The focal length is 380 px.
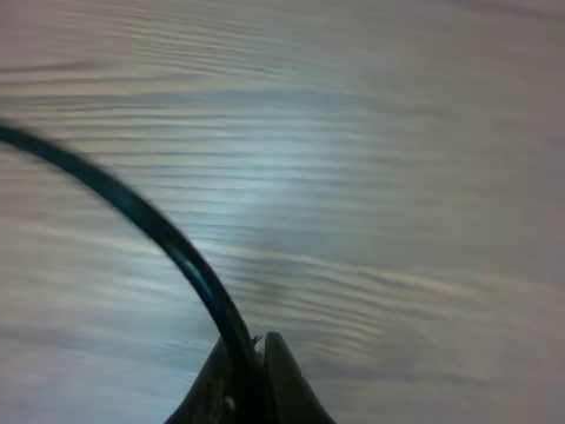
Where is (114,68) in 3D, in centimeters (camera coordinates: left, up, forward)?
(12.2, 10.4, 26.8)

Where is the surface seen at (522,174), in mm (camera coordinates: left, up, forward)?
(-179, 28, 294)

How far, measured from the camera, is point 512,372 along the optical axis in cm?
28.6

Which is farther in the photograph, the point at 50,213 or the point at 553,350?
the point at 553,350

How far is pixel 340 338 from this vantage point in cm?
27.5

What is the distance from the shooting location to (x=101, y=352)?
0.258 metres

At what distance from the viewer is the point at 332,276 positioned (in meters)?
0.276

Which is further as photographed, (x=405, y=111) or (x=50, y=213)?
(x=405, y=111)

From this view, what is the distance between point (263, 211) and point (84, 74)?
16.3cm

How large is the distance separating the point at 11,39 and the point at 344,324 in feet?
1.037

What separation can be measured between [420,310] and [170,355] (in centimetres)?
18.2

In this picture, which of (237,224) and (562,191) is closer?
(237,224)

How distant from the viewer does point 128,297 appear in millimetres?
261

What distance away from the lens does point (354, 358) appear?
0.903 feet

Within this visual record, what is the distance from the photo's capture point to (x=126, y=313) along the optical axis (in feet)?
0.855

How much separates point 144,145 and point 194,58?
74mm

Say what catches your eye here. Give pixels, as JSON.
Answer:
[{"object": "single black cable", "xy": [123, 201]}]

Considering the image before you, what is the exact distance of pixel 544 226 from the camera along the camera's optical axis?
0.965ft
